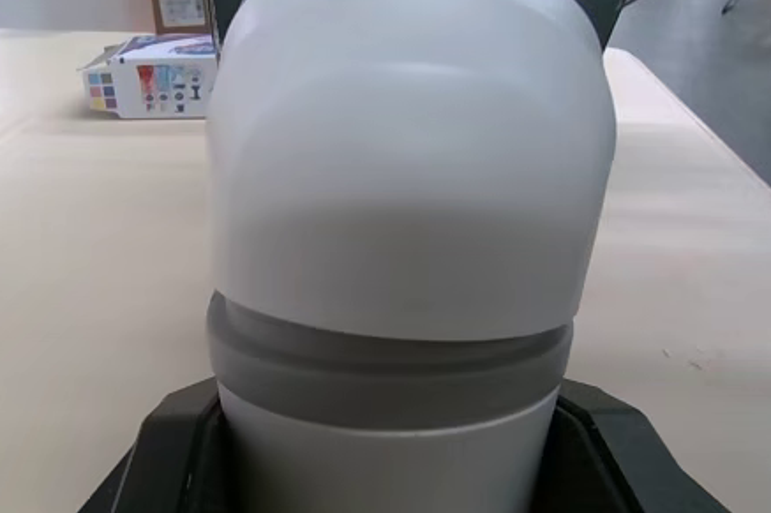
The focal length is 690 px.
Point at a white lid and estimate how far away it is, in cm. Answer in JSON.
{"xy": [411, 110], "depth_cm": 6.2}
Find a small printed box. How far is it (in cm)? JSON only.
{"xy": [157, 76], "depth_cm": 38.0}
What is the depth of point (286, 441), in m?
0.073
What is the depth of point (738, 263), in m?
0.236
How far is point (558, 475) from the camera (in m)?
0.081
